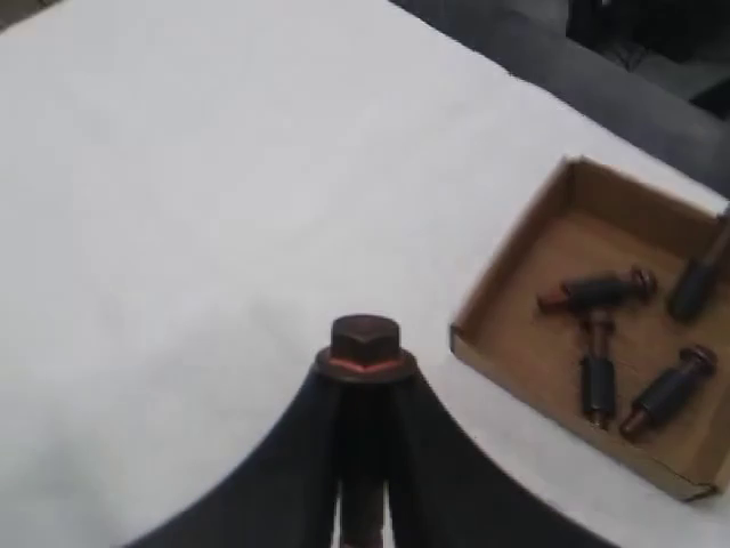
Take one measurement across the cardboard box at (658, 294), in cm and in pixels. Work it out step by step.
Physical size ≈ 16.5 cm
Edges: (572, 431), (709, 215)
Size in pixels = √((709 − 572)² + (431 − 215)²) = 256 px
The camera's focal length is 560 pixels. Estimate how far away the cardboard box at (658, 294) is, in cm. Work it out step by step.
Distance = focal length × physical size ÷ size in pixels = 560 × 16.5 ÷ 256 = 36.1 cm
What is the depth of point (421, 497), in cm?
7.2
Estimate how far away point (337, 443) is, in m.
0.100
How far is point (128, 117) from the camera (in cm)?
48.8
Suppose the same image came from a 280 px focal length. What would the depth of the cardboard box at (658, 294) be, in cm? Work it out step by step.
Distance = focal length × physical size ÷ size in pixels = 280 × 16.5 ÷ 256 = 18.0 cm
